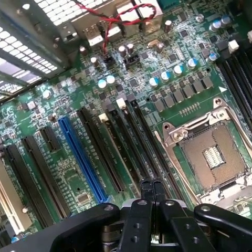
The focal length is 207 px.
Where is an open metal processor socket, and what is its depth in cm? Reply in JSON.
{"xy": [212, 158], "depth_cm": 20.3}
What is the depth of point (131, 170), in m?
0.202
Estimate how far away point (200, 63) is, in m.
0.204
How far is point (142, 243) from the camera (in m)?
0.072
